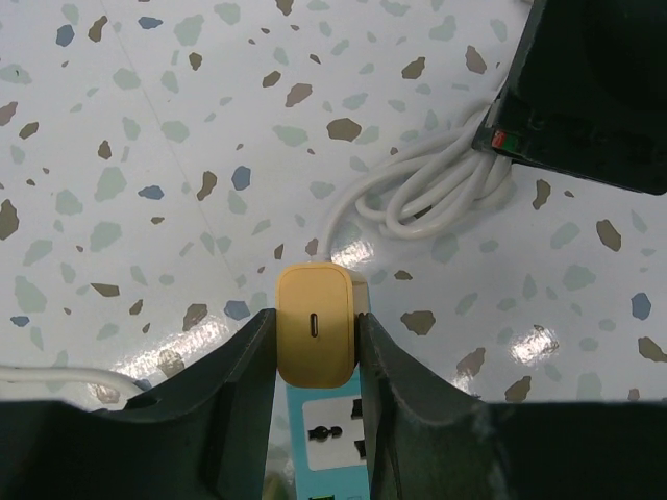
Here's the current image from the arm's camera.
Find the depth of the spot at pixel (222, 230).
Around 24.9 cm.
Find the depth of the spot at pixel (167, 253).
Around 24.7 cm.
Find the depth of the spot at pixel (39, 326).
Around 24.1 cm.
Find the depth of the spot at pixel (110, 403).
Around 23.4 cm.
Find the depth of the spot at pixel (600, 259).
Around 24.4 cm.
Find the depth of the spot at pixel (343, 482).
Around 19.6 cm.
